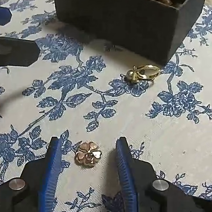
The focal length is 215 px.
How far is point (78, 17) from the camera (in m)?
0.20
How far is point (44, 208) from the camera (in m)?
0.07
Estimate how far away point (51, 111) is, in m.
0.15
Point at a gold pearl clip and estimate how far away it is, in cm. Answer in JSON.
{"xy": [142, 73], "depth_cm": 17.0}
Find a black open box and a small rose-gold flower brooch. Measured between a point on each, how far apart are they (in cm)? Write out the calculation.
Black open box: pixel (124, 14), depth ~ 16.2 cm
Small rose-gold flower brooch: pixel (88, 153), depth ~ 12.6 cm
Offset across the image ~ 10.4 cm
Depth offset = 16.2 - 12.6 = 3.6 cm
Straight-line distance = sqrt(offset across the image**2 + depth offset**2) = sqrt(10.4**2 + 3.6**2) = 11.0 cm
